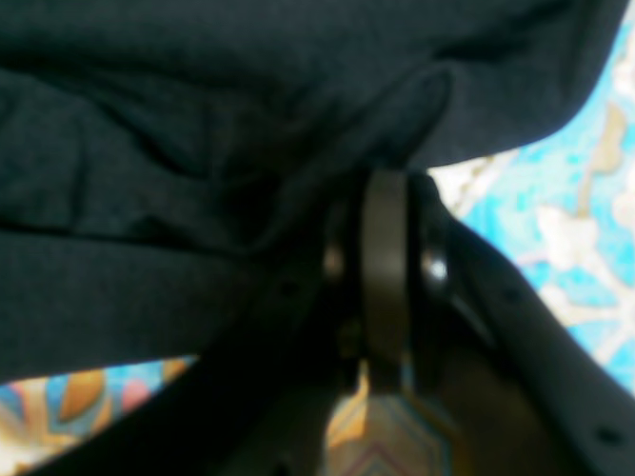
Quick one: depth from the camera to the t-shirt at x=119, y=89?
Around 12.2 centimeters.
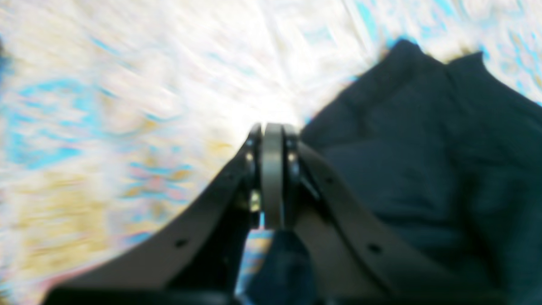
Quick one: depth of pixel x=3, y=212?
Around 21.4 centimeters.
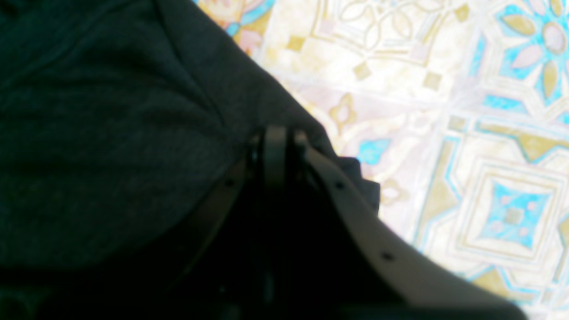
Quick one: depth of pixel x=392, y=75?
Around 10.9 centimeters.
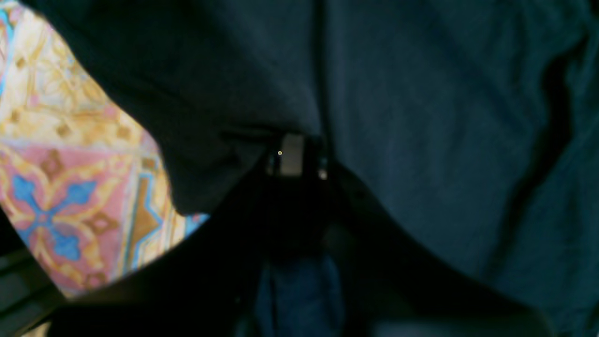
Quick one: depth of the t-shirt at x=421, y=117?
Around 14.0 centimeters.
